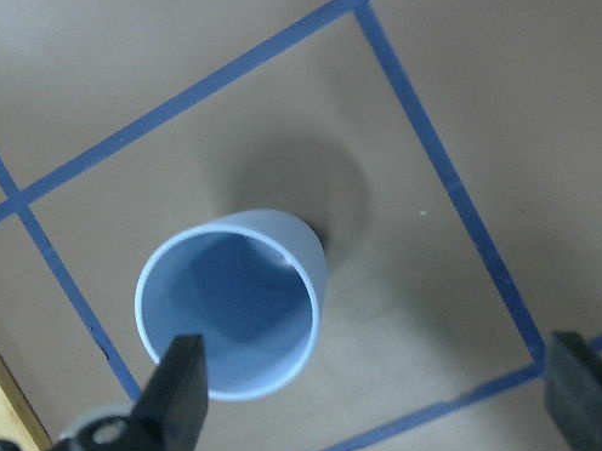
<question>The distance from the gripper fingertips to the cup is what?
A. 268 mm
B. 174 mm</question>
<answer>B</answer>
